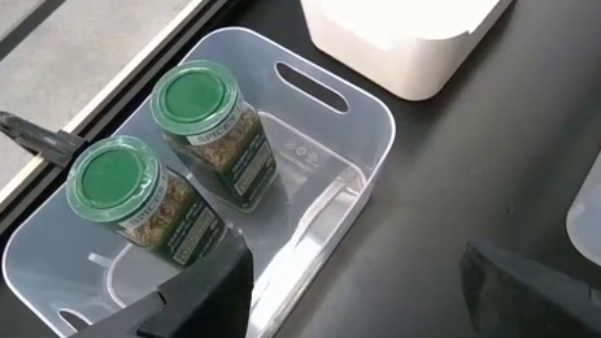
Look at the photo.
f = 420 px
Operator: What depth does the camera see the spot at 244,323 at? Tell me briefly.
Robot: Roughly 9.4cm from the viewpoint.
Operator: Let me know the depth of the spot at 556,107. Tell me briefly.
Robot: Depth: 32.3cm.
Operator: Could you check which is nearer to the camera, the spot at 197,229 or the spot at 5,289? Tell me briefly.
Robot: That would be the spot at 197,229.
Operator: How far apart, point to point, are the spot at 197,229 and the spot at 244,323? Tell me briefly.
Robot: Roughly 16.4cm.
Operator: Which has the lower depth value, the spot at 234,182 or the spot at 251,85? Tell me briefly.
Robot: The spot at 234,182, by the look of it.
